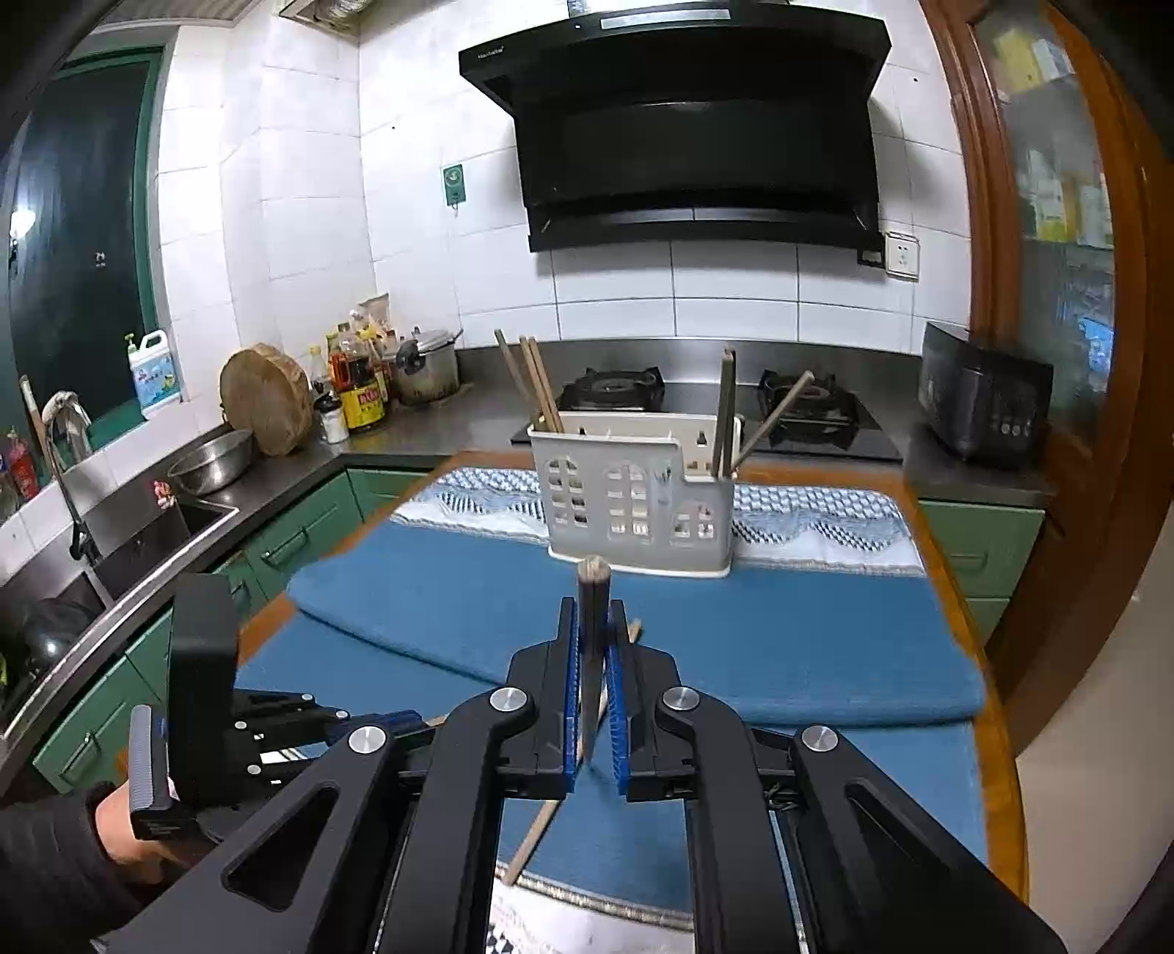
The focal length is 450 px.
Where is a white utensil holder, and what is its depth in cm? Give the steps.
Location: (629, 488)
Endpoints: (542, 492), (732, 495)
Apparent size = √((732 − 542)² + (495 − 492)²) = 190 px
True size ≈ 18.5 cm
Depth = focal length × true size / apparent size = 450 × 18.5 / 190 = 43.8 cm
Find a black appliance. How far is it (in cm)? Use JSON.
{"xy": [772, 150], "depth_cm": 73.9}
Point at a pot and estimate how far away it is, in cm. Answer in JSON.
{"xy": [425, 359], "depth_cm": 114.9}
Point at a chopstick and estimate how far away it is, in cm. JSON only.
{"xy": [743, 455], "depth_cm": 36.9}
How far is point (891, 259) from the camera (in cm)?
82.8
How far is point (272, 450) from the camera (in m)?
1.01
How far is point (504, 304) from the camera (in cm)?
122.6
